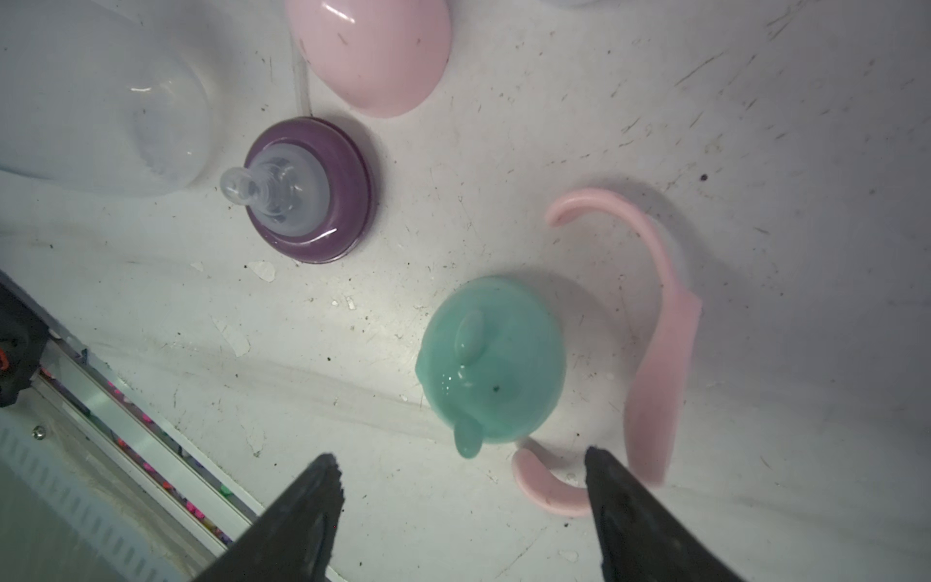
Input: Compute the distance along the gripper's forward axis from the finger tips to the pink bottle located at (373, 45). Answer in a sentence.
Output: The approach depth from the fingertips to the pink bottle located at (373, 45) is about 8.6 centimeters.
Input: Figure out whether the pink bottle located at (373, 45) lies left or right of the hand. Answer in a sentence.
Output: Relative to my fingers, the pink bottle located at (373, 45) is on my left.
